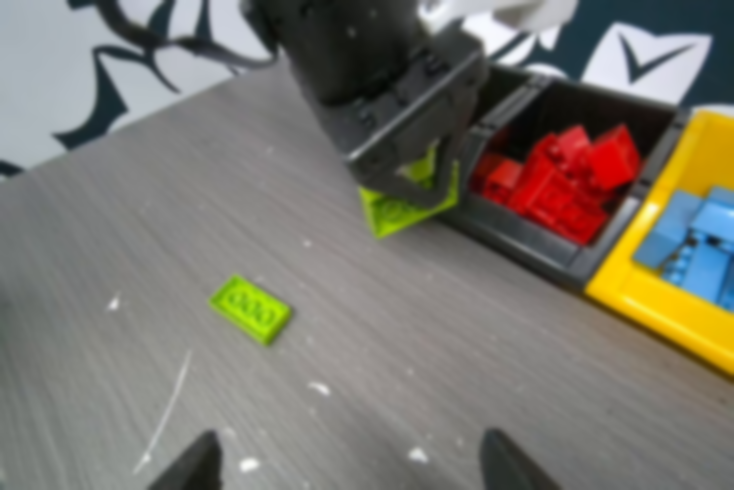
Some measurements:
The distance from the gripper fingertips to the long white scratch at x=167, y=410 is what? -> 7.5 inches.
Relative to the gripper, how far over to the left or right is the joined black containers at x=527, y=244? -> Right: 5.4 inches.
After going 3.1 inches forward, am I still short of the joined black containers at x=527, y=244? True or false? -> True.
